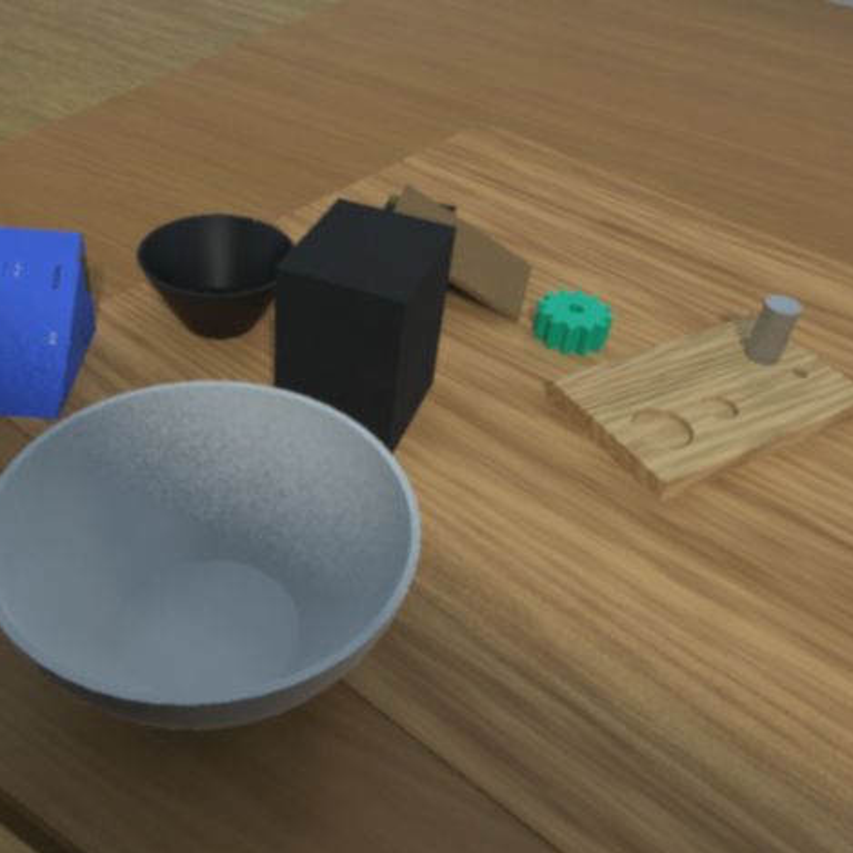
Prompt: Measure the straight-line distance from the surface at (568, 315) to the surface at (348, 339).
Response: about 6.2 inches

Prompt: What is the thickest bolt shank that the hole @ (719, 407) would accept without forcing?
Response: about 0.7 inches

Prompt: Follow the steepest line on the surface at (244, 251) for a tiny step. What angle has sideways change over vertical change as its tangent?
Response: about 28 degrees

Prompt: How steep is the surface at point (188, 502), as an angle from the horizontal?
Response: about 51 degrees

